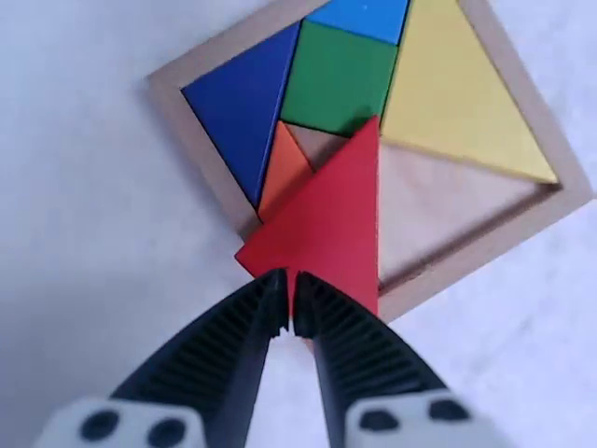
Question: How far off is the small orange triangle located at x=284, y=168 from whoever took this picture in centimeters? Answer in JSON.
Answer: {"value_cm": 15}

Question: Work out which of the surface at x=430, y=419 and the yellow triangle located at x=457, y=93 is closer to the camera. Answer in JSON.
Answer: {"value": "surface at x=430, y=419"}

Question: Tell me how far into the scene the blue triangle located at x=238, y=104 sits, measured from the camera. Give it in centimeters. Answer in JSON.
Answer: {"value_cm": 15}

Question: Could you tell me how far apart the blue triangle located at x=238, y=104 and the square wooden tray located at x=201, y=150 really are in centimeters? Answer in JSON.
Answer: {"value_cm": 2}

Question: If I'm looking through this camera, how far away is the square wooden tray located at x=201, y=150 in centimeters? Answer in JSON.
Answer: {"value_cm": 15}

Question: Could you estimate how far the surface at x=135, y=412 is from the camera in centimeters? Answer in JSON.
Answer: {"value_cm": 8}

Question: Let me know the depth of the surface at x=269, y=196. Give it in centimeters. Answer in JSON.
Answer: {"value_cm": 15}

